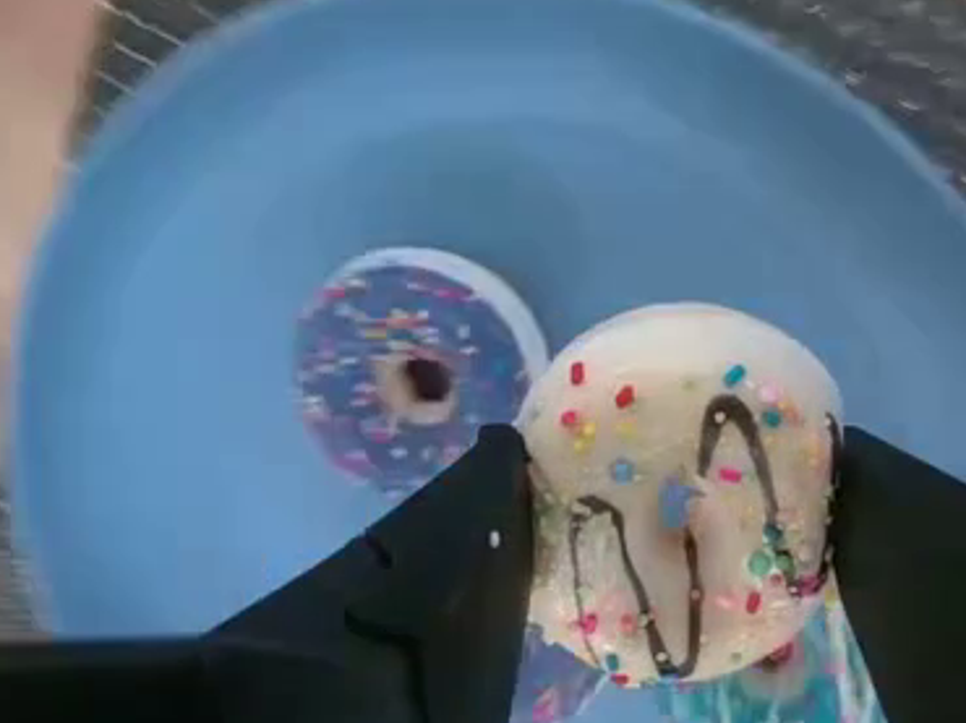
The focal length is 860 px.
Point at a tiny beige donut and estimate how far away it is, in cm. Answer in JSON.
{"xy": [680, 421], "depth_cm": 9.5}
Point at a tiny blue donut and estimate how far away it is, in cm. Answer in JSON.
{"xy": [424, 356], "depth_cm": 15.4}
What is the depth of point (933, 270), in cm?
13.4
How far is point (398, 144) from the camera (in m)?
0.15
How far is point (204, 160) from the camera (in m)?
0.15
